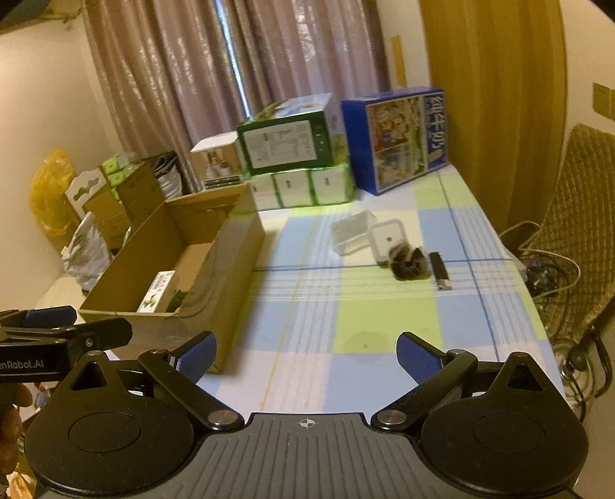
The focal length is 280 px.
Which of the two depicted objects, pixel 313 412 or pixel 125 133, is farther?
pixel 125 133

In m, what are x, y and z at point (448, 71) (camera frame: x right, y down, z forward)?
(0.390, -0.535, 0.586)

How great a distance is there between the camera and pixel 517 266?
681 millimetres

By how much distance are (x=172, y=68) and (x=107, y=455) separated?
1.928m

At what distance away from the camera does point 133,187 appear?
1.218 meters

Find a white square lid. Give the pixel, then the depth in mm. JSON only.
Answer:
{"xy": [385, 234], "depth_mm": 472}

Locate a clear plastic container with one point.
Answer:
(351, 231)

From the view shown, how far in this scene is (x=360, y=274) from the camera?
0.479 metres

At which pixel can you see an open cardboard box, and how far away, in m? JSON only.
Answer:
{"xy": [230, 260], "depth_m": 0.444}

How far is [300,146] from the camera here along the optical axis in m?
0.591

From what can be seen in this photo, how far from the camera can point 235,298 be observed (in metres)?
0.449

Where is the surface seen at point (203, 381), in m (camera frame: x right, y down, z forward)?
(-0.147, 0.165, 0.370)

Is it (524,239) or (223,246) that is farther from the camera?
(524,239)

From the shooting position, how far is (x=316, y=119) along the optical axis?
54.6 cm

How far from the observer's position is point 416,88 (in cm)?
61.5

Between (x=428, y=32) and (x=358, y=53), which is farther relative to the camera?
(x=358, y=53)

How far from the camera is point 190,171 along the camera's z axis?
5.586ft

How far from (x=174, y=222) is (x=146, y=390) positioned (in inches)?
24.25

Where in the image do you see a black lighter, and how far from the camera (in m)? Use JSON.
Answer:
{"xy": [440, 270], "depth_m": 0.436}

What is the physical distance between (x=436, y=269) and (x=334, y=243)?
0.188 meters

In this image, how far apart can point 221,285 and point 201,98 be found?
156.6 cm
